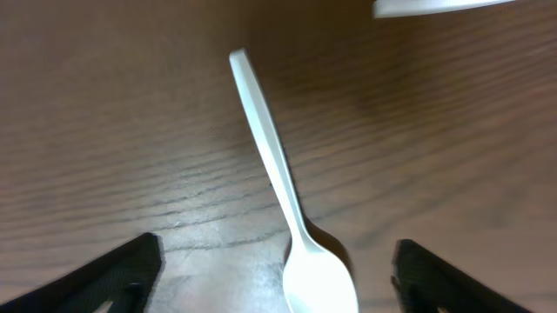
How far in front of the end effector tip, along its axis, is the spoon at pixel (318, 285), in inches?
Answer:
~1.7 inches
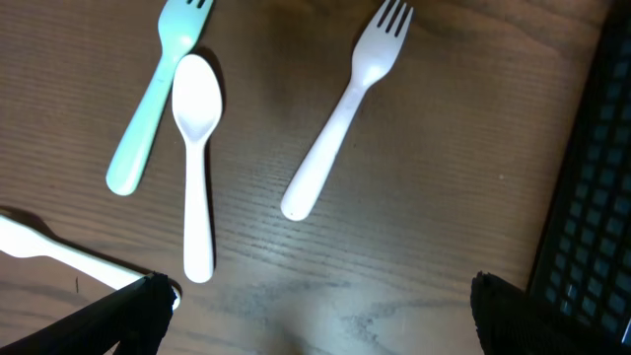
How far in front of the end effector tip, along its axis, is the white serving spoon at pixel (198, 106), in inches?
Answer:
~5.3 inches
